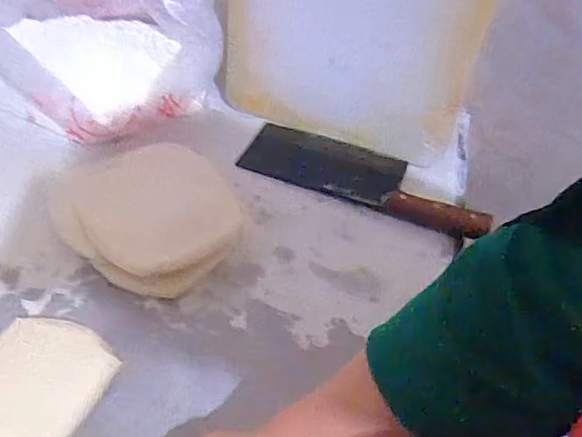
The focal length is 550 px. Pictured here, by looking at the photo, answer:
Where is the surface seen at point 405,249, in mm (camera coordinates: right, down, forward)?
(122, 33, 586)

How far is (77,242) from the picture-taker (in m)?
0.537

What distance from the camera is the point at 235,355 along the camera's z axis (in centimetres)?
49.4

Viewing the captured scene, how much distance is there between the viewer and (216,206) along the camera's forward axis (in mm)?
606

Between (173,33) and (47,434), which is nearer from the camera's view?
(47,434)

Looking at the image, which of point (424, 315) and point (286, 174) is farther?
point (286, 174)

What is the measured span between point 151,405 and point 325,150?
355 millimetres

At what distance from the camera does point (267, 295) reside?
1.779ft

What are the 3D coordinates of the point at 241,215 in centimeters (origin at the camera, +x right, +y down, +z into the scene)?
(-5.5, -0.4, 60.9)

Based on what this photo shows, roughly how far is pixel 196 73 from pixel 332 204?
25.9 centimetres

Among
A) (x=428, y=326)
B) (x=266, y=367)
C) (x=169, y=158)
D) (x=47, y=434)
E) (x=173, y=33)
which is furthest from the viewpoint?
(x=173, y=33)

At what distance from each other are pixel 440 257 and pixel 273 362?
216 mm

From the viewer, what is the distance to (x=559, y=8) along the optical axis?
0.607 metres

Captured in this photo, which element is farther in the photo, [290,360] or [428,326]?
[290,360]

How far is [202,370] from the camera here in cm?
48.0

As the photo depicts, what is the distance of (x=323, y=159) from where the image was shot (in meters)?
0.659

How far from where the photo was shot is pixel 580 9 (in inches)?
23.87

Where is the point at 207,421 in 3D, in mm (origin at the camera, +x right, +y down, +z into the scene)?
(-69, 167, 453)

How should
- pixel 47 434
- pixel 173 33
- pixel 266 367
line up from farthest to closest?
pixel 173 33
pixel 266 367
pixel 47 434

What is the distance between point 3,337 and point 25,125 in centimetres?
31.9

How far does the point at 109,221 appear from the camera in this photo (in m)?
0.558

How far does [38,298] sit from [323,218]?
0.984ft

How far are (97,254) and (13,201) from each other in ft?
0.439
